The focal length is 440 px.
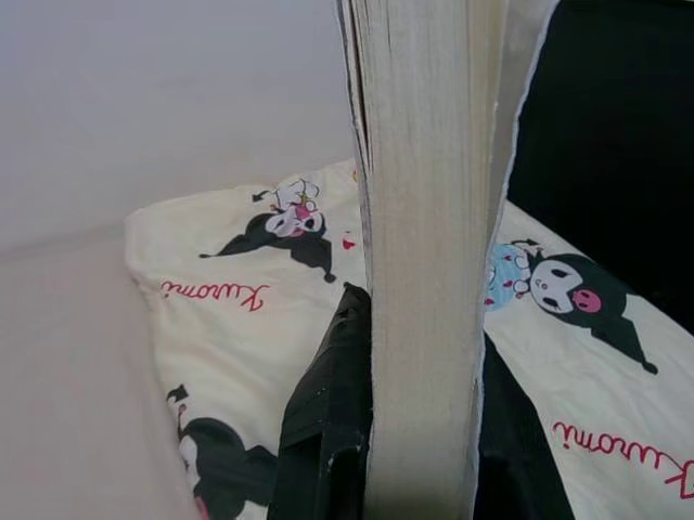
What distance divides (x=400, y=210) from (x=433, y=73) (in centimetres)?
1.9

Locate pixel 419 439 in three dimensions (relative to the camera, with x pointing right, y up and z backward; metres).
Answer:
(0.010, -0.025, -0.064)

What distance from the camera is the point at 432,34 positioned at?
0.061 m

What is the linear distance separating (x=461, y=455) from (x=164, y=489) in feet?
1.646

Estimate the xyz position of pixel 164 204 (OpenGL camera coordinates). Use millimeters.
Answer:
(-332, 104, -803)

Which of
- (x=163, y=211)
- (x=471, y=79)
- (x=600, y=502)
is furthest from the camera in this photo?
(x=163, y=211)

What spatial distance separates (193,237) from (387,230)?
0.717m

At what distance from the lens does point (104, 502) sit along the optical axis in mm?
460

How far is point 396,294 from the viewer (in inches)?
2.52

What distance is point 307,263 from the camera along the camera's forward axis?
2.272 ft

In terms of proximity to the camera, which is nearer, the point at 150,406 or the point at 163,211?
the point at 150,406

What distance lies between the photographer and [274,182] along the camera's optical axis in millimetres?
863

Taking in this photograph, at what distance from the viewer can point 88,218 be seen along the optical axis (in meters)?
0.816

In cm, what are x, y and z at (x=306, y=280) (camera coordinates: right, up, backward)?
(-6.4, -2.7, -66.5)

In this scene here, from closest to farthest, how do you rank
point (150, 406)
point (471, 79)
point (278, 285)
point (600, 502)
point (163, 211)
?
point (471, 79) → point (600, 502) → point (150, 406) → point (278, 285) → point (163, 211)

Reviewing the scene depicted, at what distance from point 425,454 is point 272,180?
2.893 ft

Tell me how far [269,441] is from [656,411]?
0.432m

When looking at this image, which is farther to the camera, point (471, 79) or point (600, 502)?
point (600, 502)

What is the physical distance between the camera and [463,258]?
0.064 metres

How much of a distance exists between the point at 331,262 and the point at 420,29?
25.23 inches

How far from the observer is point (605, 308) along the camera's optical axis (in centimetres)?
61.4

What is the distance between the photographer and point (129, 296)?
70.0 cm

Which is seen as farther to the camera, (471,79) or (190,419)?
(190,419)
